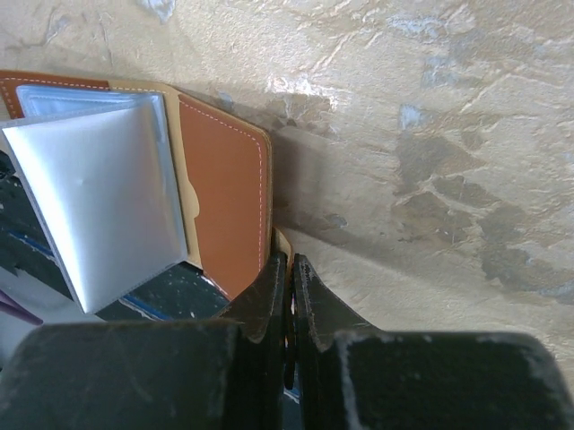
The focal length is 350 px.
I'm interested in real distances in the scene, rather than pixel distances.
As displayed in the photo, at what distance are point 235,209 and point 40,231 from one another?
0.232 metres

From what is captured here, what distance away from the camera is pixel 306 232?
0.539ft

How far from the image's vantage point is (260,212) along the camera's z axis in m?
0.131

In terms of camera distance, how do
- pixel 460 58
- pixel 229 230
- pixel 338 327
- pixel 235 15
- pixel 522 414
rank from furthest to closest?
pixel 229 230, pixel 235 15, pixel 460 58, pixel 338 327, pixel 522 414

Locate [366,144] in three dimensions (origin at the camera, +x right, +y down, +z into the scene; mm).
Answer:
(27, -28, 131)

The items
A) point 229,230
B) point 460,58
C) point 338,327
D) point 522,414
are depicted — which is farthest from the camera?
point 229,230

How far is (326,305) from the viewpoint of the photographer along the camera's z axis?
0.293 feet

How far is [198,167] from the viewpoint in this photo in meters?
0.151

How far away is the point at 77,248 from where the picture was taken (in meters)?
0.160

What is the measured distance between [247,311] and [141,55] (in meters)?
0.132

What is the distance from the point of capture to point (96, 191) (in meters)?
0.153

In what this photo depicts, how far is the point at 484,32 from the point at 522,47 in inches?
0.43

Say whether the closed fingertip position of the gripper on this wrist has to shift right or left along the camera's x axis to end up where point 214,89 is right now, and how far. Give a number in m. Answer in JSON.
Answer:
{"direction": "left", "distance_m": 0.032}

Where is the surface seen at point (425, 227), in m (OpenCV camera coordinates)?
(0.051, 0.003, 0.137)

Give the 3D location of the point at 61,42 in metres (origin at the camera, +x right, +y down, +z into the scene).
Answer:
(-0.117, -0.089, 0.174)

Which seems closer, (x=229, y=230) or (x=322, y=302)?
(x=322, y=302)

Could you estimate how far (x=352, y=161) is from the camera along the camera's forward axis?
137mm

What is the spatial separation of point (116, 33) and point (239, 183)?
0.095 meters

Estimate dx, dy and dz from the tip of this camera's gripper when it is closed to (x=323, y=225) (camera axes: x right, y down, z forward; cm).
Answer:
(1.4, -1.6, 0.9)

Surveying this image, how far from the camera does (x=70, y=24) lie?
16.6 centimetres

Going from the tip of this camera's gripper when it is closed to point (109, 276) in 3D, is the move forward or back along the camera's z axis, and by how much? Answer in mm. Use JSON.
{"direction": "forward", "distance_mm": 25}

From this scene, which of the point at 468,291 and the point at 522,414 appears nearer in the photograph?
the point at 522,414

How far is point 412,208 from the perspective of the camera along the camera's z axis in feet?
0.443

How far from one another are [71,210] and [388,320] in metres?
0.153

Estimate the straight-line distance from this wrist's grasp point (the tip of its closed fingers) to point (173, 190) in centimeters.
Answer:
7.1

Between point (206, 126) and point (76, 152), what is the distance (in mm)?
58
